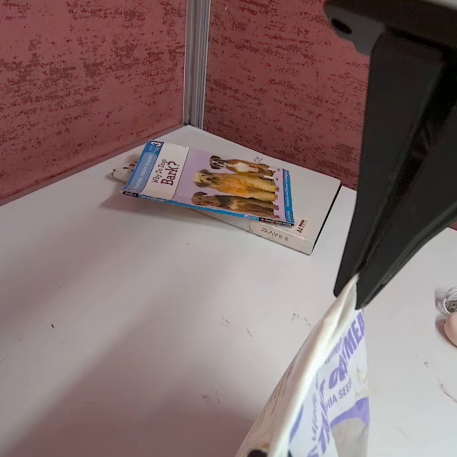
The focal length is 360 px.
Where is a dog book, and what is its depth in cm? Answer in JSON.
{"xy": [181, 175], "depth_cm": 52.7}
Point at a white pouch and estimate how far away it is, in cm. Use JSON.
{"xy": [328, 422], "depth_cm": 14.3}
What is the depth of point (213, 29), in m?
0.708
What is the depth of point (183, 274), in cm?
41.9
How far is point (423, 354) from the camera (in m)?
0.398
